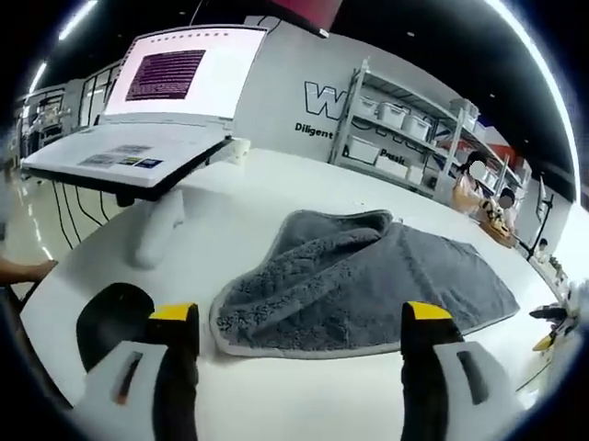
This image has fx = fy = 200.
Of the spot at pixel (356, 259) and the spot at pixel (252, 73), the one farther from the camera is the spot at pixel (252, 73).
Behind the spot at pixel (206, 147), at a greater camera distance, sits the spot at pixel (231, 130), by 0.098 metres.
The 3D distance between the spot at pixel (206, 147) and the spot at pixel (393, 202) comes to 0.670 metres.
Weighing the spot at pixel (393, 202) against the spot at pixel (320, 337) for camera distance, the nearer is the spot at pixel (320, 337).
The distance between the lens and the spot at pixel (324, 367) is 0.131 metres.
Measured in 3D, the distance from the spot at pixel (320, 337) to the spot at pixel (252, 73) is 2.954 metres.
